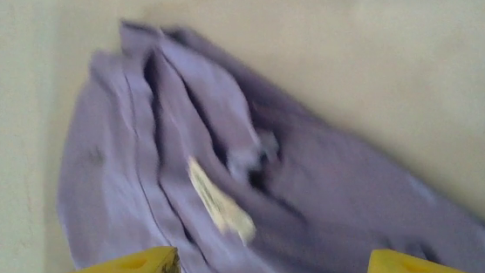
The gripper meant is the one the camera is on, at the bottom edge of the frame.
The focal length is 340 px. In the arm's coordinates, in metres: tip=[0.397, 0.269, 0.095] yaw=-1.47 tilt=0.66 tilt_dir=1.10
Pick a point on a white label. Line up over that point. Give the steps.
White label: pixel (229, 217)
Going straight down, the gripper lands at: (358, 202)
Offset right in the image ≈ -0.061 m
Offset up in the image ≈ -0.015 m
Image right, in the arm's axes = (cos(yaw), sin(yaw)) = (cos(-1.47), sin(-1.47)) = (0.101, -0.995)
Image up, in the arm's axes = (-sin(yaw), cos(yaw)) = (0.995, 0.101)
Move = offset right · image right + offset up · image up = -0.061 · (0.101, -0.995) + (-0.015) · (0.995, 0.101) = (-0.021, 0.059) m
Target = tip + move = (0.397, 0.269) + (-0.021, 0.059) = (0.376, 0.328) m
Distance to move = √((-0.021)² + 0.059²) = 0.063 m
Lined up before the move (within 0.02 m)? 0.063 ≥ 0.02, so no
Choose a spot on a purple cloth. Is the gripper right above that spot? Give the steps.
Purple cloth: pixel (167, 101)
Going straight down, the gripper lands at: (358, 202)
Offset right in the image ≈ -0.116 m
Offset up in the image ≈ 0.043 m
Image right, in the arm's axes = (cos(yaw), sin(yaw)) = (cos(-1.47), sin(-1.47)) = (0.101, -0.995)
Image up, in the arm's axes = (-sin(yaw), cos(yaw)) = (0.995, 0.101)
Move = offset right · image right + offset up · image up = -0.116 · (0.101, -0.995) + 0.043 · (0.995, 0.101) = (0.031, 0.120) m
Target = tip + move = (0.397, 0.269) + (0.031, 0.120) = (0.428, 0.389) m
Distance to move = √(0.031² + 0.120²) = 0.124 m
Lined up (within 0.02 m)? 0.124 ≥ 0.02, so no
